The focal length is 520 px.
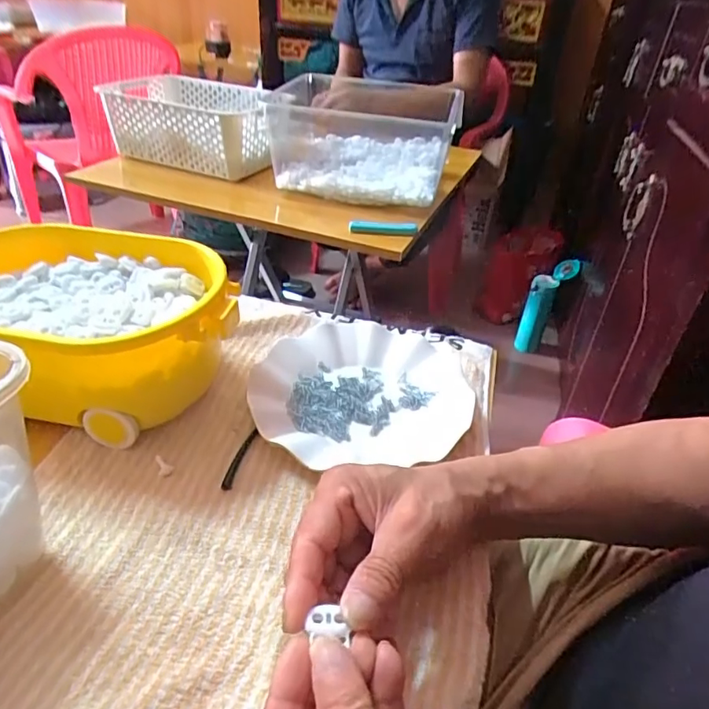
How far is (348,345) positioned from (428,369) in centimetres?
8.0

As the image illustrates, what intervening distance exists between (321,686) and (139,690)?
0.115 metres

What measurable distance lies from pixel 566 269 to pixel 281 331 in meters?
1.050

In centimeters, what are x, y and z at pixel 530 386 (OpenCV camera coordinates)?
(48.7, 8.8, 144.6)

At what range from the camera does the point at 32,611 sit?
301 mm

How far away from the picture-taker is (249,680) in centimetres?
27.7

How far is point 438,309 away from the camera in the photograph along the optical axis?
1671 millimetres

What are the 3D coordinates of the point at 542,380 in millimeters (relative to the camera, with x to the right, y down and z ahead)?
(519, 70, 1445)

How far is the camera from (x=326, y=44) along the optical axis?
1.580m

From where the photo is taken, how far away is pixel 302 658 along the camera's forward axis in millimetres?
228

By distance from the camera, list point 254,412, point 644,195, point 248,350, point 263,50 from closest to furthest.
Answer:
point 254,412 → point 248,350 → point 644,195 → point 263,50

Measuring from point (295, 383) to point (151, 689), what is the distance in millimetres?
240

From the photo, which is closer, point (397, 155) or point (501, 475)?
point (501, 475)

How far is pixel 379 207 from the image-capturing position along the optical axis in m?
0.844

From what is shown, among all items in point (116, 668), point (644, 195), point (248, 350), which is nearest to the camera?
point (116, 668)

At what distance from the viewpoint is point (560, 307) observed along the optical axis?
137.3 centimetres

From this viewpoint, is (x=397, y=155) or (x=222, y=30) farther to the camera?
(x=222, y=30)

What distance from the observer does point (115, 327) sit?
1.293 ft

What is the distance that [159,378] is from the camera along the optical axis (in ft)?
1.229

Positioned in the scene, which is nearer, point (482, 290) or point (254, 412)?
point (254, 412)

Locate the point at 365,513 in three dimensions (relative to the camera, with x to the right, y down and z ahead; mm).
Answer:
(6, 86, 284)

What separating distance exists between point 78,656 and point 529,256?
1.505 metres

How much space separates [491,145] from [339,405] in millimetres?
1626
